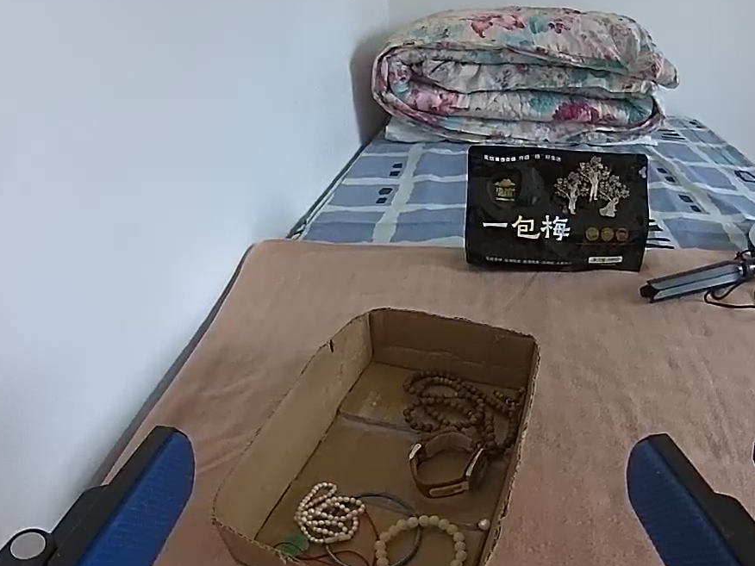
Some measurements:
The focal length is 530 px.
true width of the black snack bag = 150 millimetres
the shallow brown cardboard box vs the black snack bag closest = the shallow brown cardboard box
